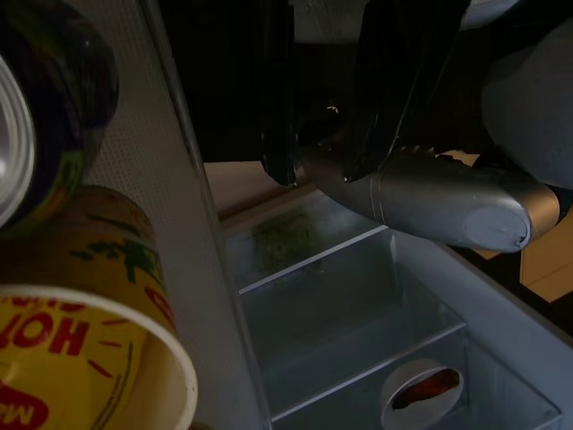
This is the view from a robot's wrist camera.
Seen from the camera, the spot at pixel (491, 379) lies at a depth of 58.0 cm.
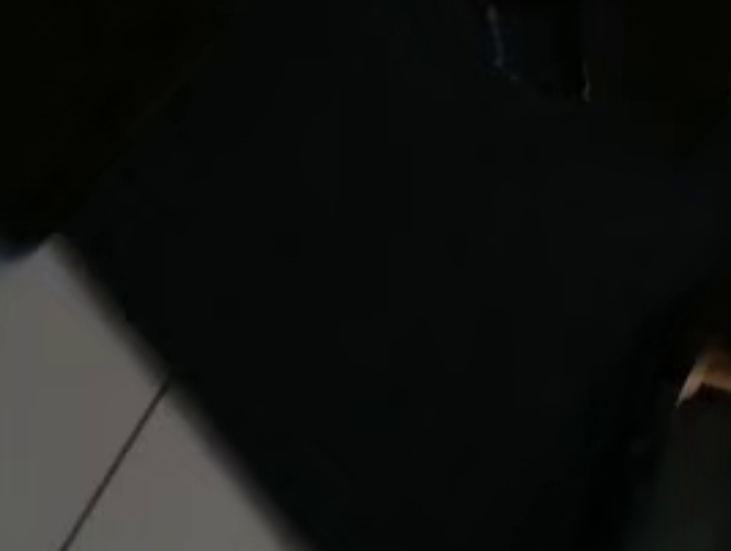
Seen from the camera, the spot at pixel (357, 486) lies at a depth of 57.0 cm.
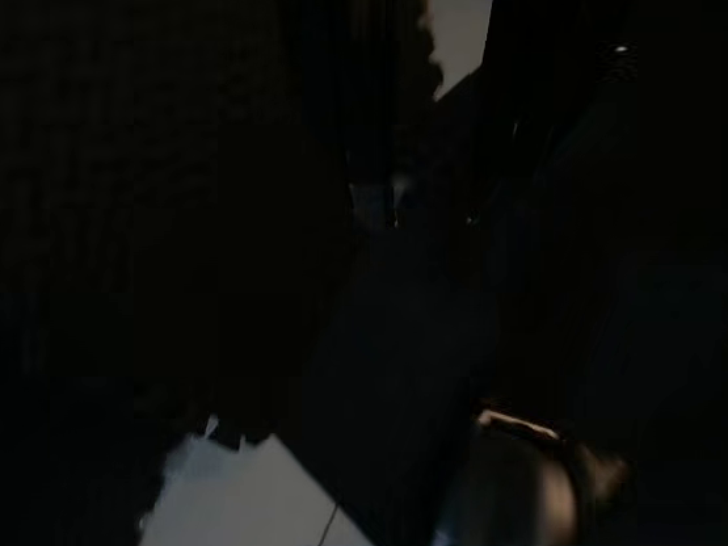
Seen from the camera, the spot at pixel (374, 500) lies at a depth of 55.4 cm.
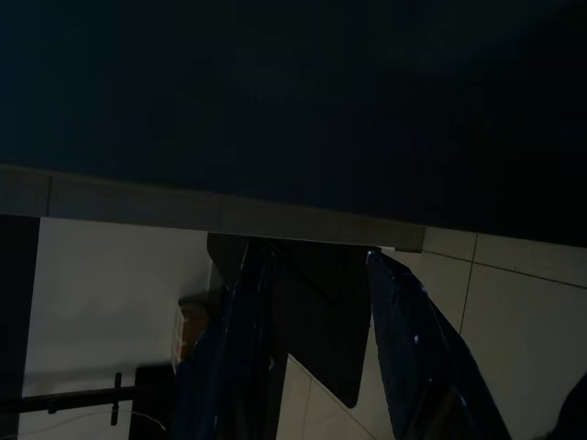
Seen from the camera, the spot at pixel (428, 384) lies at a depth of 6.8 cm.
